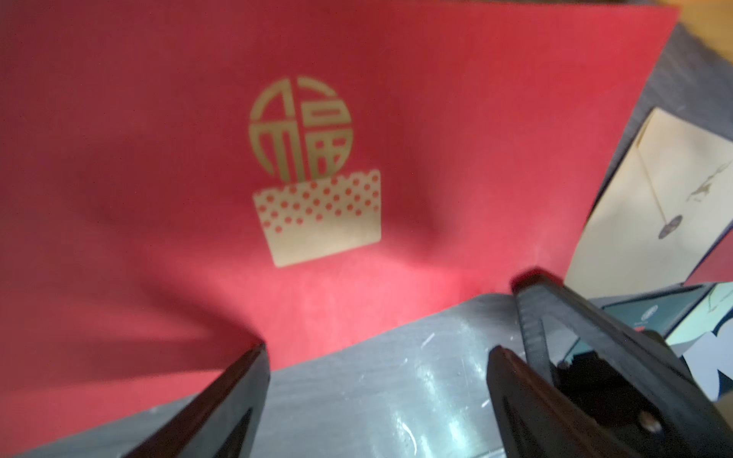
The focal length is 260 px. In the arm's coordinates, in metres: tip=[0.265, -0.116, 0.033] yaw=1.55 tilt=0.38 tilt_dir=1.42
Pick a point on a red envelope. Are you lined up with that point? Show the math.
Red envelope: at (174, 110)
Where the gripper would land: (357, 330)
Error right in the image ≈ -0.039 m
Error up in the image ≈ 0.083 m
Image right, in the arm's axes = (cos(yaw), sin(yaw)) = (cos(1.55), sin(1.55)) = (0.021, 1.000)
Image up, in the arm's axes = (-sin(yaw), cos(yaw)) = (-1.000, 0.021)
Move = error right * image right + error up * image up = -0.039 * (0.021, 1.000) + 0.083 * (-1.000, 0.021) = (-0.084, -0.037) m
Goal = tip + move = (0.265, -0.116) + (-0.084, -0.037) = (0.181, -0.153) m
Length of the move = sqrt((-0.084)^2 + (-0.037)^2) = 0.092 m
Lined up (within 0.02 m)? 0.092 >= 0.02, so no
